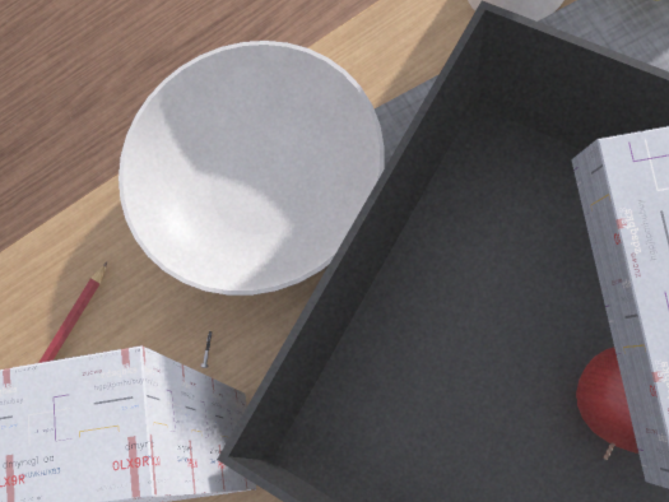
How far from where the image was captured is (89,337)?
1.818 feet

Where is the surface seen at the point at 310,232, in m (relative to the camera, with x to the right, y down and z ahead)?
(-0.018, -0.013, 0.547)

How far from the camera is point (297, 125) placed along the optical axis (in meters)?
0.573

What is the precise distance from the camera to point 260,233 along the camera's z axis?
554 millimetres

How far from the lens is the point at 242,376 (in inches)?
20.96

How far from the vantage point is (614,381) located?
1.446ft

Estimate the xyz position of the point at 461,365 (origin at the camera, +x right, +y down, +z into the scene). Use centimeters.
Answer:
(8.4, 7.6, 51.2)

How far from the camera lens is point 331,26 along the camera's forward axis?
5.057 feet

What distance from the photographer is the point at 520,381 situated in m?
0.505

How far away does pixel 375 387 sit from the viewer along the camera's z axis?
514 mm

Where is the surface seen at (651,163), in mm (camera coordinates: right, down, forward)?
(164, -45, 411)

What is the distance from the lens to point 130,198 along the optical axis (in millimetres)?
535
